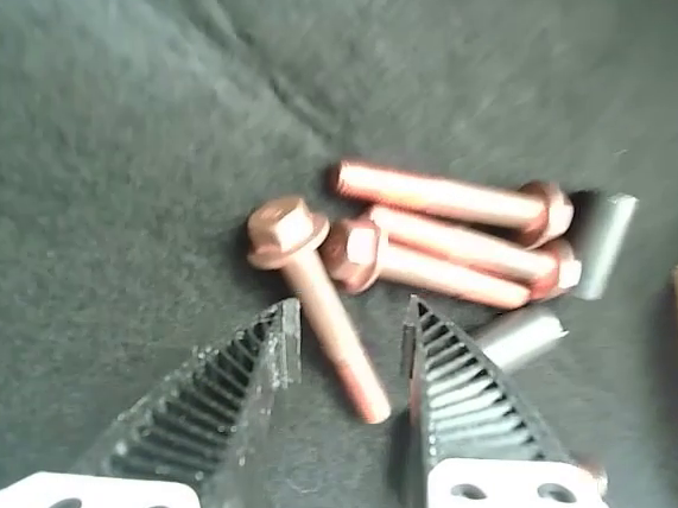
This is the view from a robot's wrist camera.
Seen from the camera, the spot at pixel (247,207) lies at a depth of 129 mm.
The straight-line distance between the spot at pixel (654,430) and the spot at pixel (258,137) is 203 mm.
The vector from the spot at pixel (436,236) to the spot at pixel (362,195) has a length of 24 mm.
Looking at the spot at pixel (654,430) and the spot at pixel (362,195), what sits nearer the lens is the spot at pixel (362,195).
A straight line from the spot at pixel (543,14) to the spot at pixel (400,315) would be 95 mm long.
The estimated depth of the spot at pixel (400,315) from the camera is 155 mm.
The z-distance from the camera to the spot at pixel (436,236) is 142 mm.
